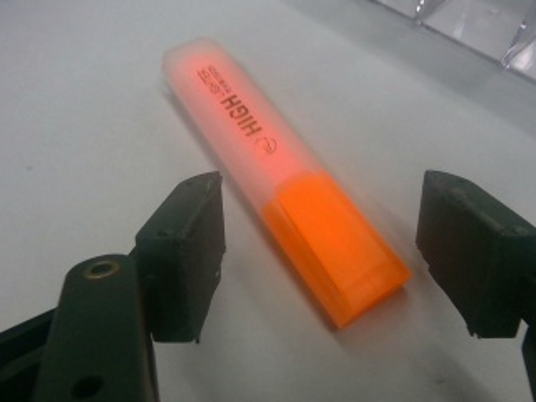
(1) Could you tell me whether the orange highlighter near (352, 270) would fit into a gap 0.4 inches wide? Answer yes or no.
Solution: No
